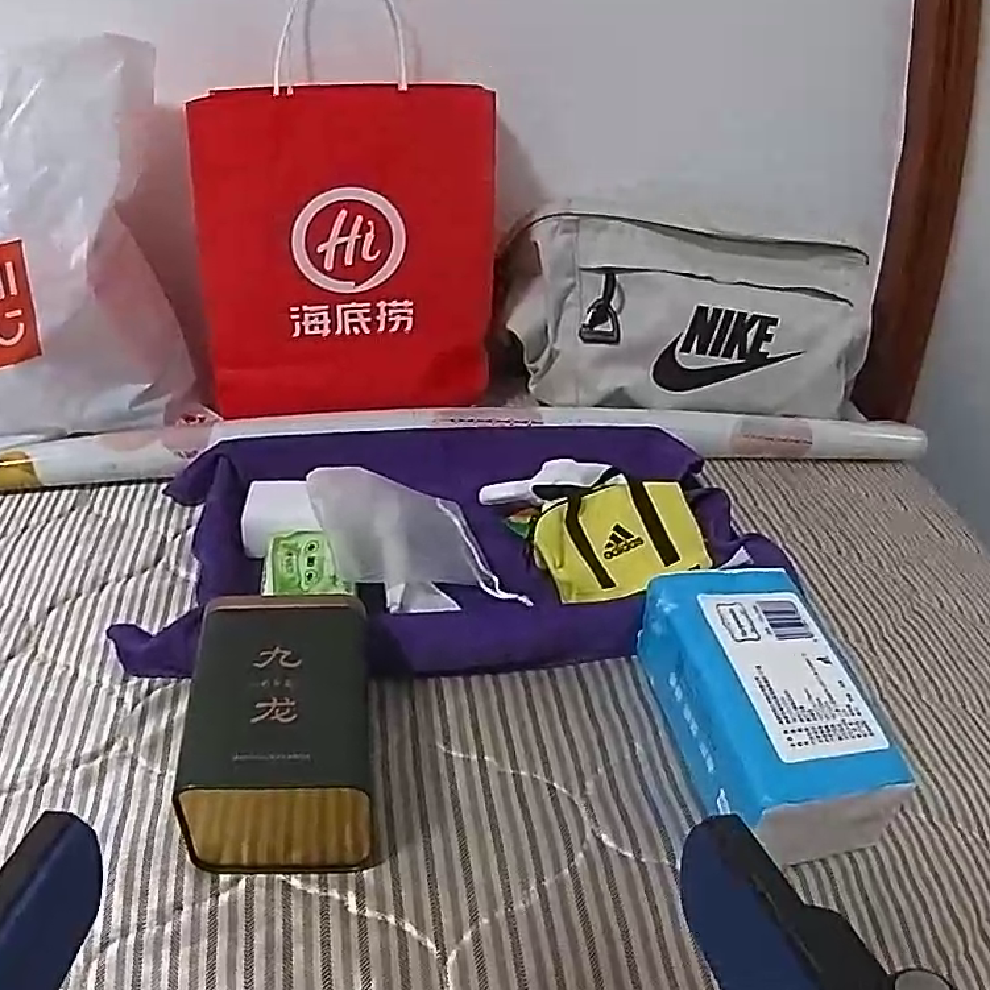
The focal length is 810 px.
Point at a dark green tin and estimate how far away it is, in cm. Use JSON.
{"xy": [277, 737], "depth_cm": 32.3}
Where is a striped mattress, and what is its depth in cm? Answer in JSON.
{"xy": [353, 981], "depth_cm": 30.4}
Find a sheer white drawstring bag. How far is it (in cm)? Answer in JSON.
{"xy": [393, 533], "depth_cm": 48.2}
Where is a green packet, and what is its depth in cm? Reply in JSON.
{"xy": [303, 559], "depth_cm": 45.9}
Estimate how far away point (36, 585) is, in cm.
49.9
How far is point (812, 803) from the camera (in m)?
0.302
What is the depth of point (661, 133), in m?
0.635
